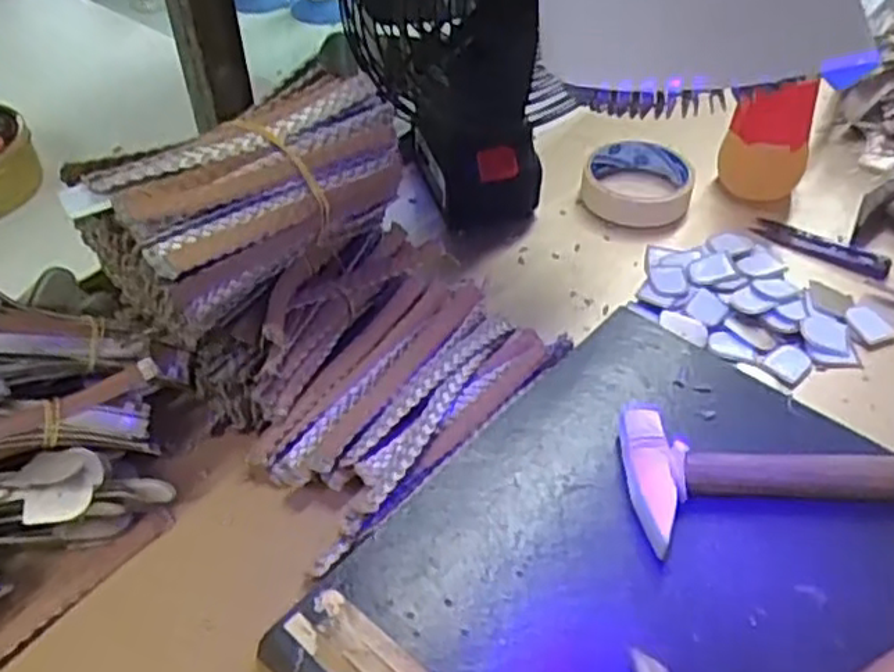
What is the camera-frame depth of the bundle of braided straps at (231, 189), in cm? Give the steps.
Edge pixels: (109, 278), (382, 100)
Real size parallel to the image plane: about 19.3 cm
Size in the image = sqrt((382 - 109)^2 + (278 - 100)^2) = 326 px
Focal length: about 860 px
Depth = focal length * real size / size in the image = 860 * 19.3 / 326 = 50.9 cm
